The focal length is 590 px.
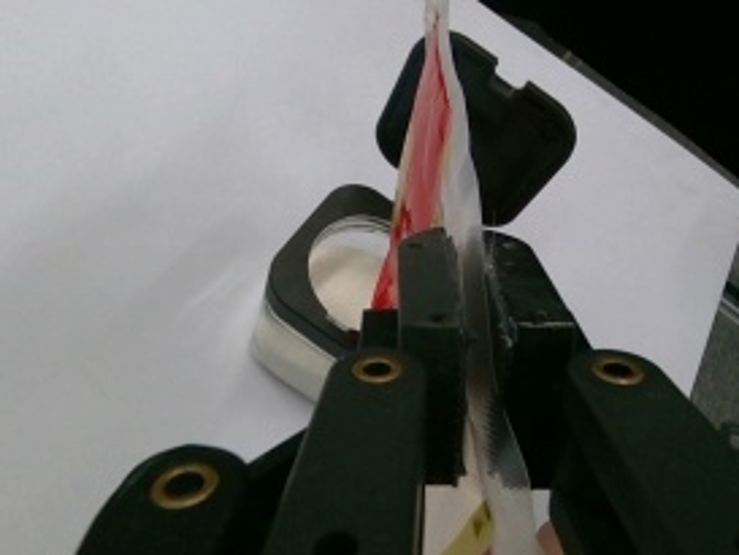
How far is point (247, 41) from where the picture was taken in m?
0.397

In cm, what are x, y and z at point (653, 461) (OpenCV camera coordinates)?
(2.9, 1.8, 5.7)

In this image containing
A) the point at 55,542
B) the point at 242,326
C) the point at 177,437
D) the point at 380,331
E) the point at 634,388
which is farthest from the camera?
the point at 242,326

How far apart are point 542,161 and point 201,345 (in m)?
0.188

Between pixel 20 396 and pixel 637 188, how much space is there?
0.415m

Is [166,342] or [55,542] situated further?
[166,342]

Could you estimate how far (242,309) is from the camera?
1.036 ft

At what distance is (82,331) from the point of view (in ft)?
0.950

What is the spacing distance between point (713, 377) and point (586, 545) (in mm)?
1429

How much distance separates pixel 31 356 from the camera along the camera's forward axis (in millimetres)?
279

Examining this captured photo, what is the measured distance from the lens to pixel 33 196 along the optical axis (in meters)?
0.312

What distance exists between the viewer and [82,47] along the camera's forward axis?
0.360 meters

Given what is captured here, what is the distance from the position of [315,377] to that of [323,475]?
0.214m

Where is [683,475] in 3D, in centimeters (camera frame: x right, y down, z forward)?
(3.1, 1.9, 5.6)

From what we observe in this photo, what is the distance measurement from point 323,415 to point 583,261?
35.9cm

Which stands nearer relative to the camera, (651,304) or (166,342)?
(166,342)

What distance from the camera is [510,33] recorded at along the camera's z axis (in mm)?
474

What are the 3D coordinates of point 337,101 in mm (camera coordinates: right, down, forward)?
(-21, -118, 395)

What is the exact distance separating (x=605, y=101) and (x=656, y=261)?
145mm

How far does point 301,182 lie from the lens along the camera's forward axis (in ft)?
1.181

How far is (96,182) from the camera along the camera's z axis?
0.325 m

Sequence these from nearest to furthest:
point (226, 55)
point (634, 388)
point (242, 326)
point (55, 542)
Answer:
point (634, 388), point (55, 542), point (242, 326), point (226, 55)

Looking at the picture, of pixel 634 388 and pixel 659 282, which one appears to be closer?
pixel 634 388
